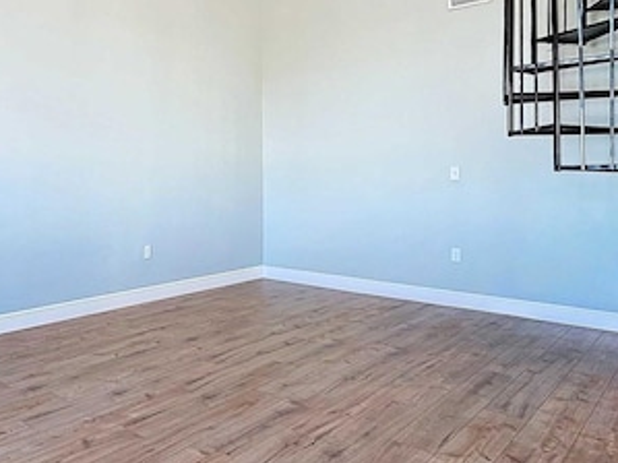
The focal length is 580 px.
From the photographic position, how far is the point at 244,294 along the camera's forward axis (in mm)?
5439

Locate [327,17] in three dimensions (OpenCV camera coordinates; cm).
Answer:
(15, -213, 570)

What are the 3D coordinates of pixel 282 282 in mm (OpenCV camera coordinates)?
(-325, 502, 6098)

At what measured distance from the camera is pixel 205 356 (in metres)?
3.60

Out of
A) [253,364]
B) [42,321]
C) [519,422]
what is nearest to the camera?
[519,422]

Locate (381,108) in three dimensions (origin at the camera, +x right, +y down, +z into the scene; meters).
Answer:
(0.62, -1.15, 5.47)

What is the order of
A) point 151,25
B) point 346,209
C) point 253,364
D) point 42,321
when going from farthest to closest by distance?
point 346,209, point 151,25, point 42,321, point 253,364

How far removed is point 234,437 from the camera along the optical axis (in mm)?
2544

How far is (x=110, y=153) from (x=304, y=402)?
2.70 meters

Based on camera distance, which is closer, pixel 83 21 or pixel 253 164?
pixel 83 21

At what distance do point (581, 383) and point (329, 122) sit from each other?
317 centimetres

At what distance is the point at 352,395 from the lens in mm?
3101

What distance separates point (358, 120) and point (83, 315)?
3058mm

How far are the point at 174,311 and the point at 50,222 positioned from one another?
1255 millimetres

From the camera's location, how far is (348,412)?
2.89 m

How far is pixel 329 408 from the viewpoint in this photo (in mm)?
2924

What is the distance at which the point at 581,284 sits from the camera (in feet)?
15.6

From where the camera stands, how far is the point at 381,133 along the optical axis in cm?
549

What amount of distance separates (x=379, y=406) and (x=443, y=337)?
1395 mm

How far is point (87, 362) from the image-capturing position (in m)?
3.37

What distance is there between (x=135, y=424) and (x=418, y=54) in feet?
13.0

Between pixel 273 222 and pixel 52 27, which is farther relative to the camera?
pixel 273 222

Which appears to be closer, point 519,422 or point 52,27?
point 519,422
